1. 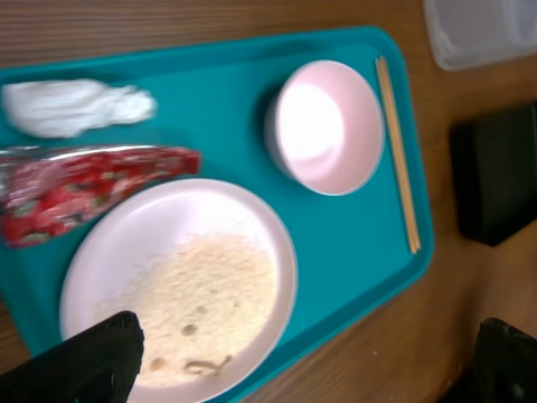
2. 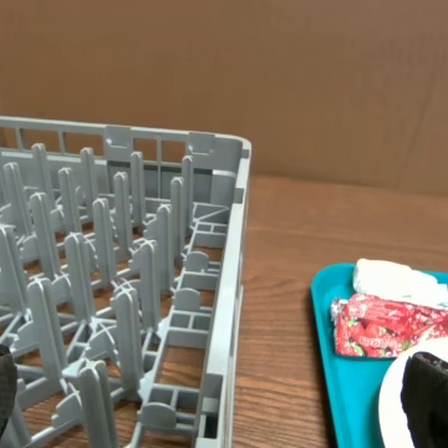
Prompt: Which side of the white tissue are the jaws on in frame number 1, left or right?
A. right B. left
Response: A

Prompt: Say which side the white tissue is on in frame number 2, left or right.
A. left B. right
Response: B

